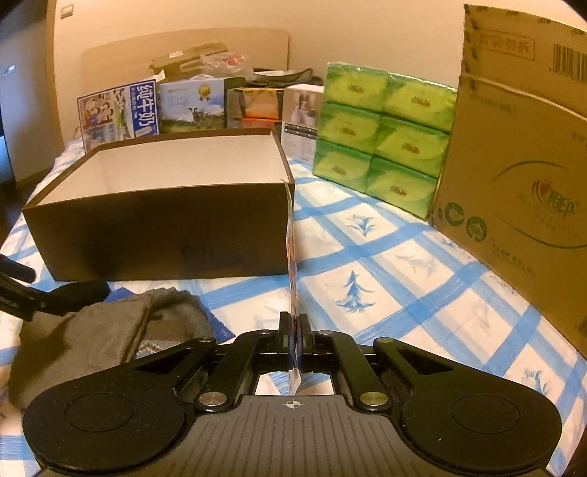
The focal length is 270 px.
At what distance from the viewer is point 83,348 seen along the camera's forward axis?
0.540 feet

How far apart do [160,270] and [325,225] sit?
0.811ft

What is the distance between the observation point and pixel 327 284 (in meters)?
0.317

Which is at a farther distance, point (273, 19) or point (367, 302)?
point (273, 19)

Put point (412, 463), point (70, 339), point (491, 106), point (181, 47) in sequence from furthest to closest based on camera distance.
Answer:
point (181, 47) → point (491, 106) → point (70, 339) → point (412, 463)

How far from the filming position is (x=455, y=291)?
0.309 meters

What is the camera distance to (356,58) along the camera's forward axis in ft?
3.539

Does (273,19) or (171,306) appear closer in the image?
(171,306)

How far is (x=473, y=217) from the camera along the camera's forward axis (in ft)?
1.184

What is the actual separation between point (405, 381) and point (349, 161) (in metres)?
0.505

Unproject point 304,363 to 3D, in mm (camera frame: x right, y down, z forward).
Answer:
(4, 40, 94)

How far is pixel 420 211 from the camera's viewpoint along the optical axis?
455 millimetres

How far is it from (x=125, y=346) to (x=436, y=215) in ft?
1.579

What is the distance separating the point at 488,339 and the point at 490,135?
276mm

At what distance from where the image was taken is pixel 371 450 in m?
0.041

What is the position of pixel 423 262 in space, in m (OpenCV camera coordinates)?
(0.182, 0.014, 0.353)

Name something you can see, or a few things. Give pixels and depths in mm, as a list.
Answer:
- green packs (381,136): 449 mm

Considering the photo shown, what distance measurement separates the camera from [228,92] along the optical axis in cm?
70.5
